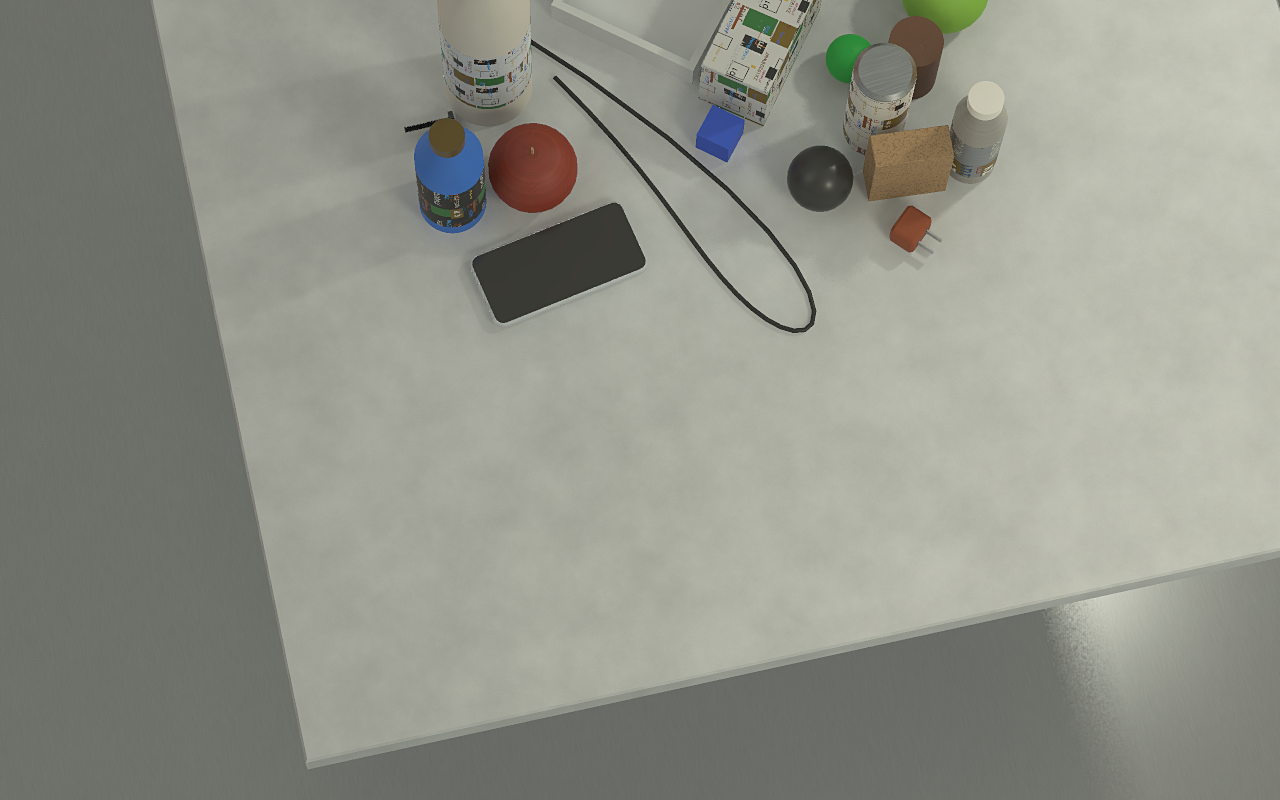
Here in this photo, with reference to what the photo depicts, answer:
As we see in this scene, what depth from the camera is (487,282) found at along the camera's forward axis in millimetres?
3168

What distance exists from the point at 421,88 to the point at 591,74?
148 mm

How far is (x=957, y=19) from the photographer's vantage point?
126.08 inches

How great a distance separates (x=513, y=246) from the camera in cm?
317.8

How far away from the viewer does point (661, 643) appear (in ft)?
10.119

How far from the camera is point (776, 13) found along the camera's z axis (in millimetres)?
3172

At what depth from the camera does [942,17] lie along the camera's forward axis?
3.200 m

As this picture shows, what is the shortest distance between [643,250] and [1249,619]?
3.664ft

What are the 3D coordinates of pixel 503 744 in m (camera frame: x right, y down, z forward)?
(-0.145, 0.366, 3.956)

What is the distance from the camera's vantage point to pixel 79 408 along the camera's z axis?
4061mm

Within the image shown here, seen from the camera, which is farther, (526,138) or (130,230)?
(130,230)

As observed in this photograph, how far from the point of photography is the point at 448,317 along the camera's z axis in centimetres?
316.7

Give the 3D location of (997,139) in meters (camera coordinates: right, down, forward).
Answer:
(0.300, -0.218, 3.125)

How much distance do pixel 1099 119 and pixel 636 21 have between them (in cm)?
41.1

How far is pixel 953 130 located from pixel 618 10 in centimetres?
32.5

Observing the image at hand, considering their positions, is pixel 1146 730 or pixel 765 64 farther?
pixel 1146 730

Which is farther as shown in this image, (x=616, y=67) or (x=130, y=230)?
(x=130, y=230)

